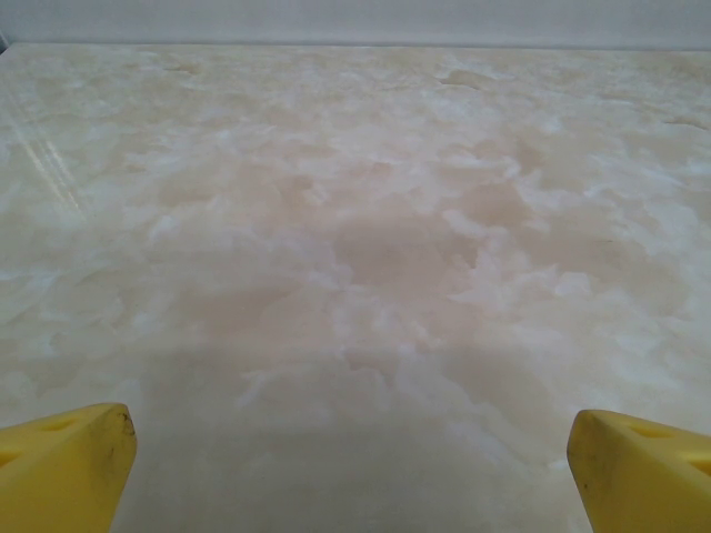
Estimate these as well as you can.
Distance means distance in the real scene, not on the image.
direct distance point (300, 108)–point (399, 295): 16.9 cm.
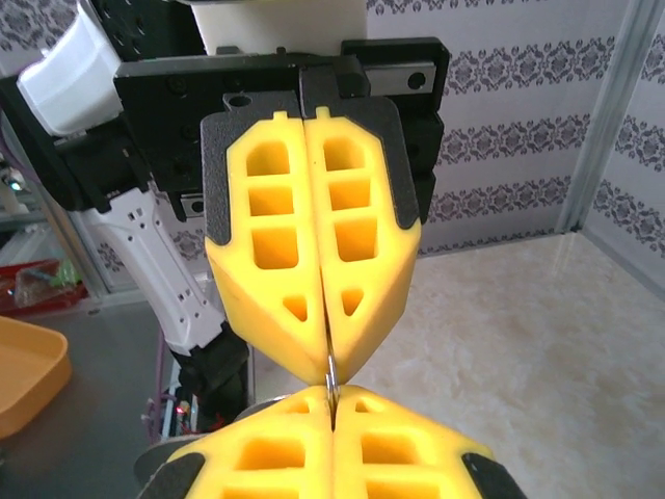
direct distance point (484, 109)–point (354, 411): 78.0 cm.
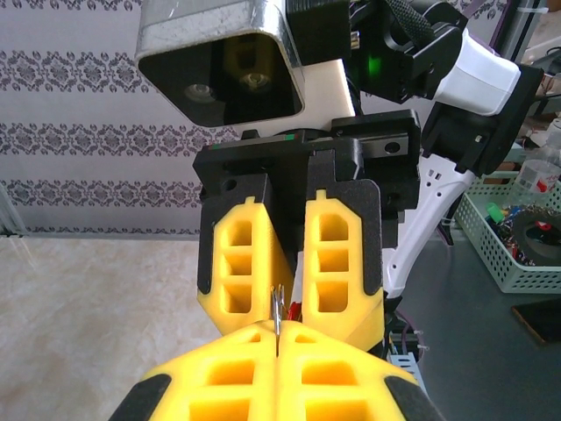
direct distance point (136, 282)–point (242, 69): 65.2 cm.
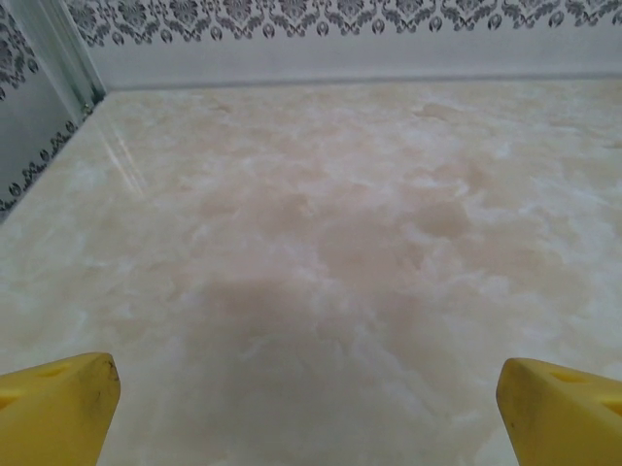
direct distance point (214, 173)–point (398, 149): 16.2 cm.
